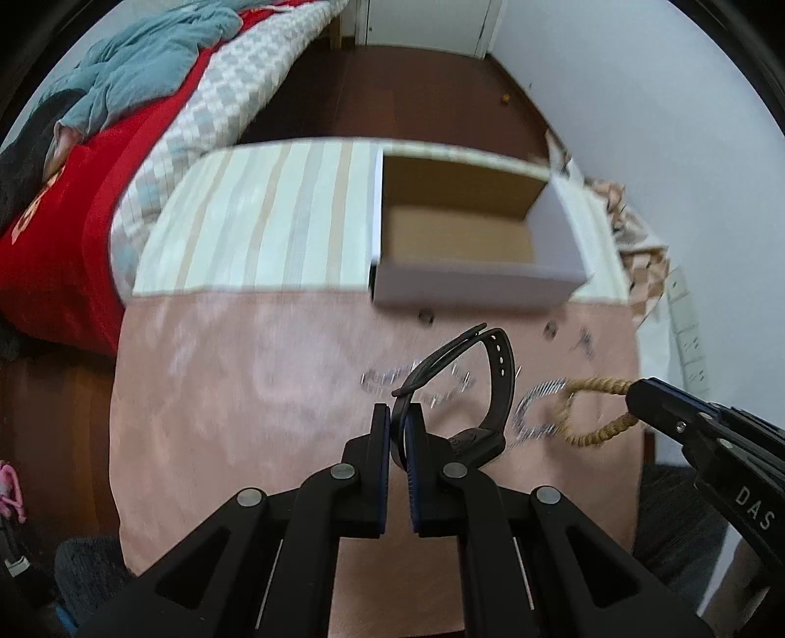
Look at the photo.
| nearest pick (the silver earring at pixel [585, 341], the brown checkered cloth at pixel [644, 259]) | silver earring |
